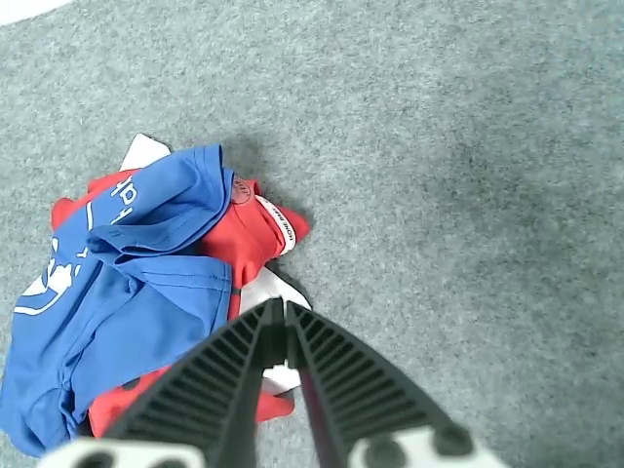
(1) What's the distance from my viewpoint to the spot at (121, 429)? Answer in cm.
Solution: about 8.0 centimeters
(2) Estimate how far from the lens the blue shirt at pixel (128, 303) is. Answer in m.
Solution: about 0.277 meters
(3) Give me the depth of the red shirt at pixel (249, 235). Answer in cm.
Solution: about 27.7 centimeters
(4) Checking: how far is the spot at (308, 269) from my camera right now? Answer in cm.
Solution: about 31.9 centimeters
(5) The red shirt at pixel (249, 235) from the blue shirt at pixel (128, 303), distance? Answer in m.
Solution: about 0.087 meters
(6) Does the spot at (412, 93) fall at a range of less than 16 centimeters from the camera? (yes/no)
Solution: no
